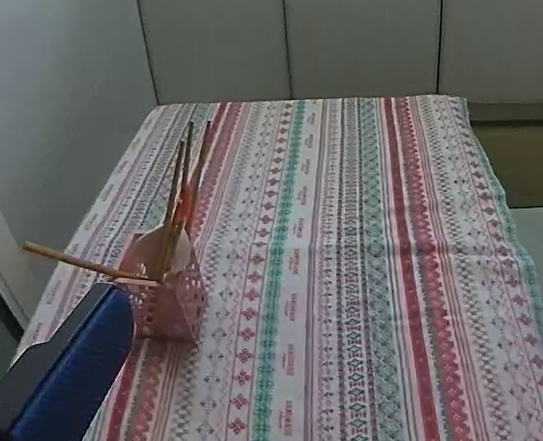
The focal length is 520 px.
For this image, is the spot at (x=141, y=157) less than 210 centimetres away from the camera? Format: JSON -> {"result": true}
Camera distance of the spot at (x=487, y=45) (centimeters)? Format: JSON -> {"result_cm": 124}
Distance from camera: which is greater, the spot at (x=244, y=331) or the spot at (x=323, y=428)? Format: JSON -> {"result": "spot at (x=244, y=331)"}
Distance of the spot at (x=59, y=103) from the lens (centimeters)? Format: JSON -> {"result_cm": 100}
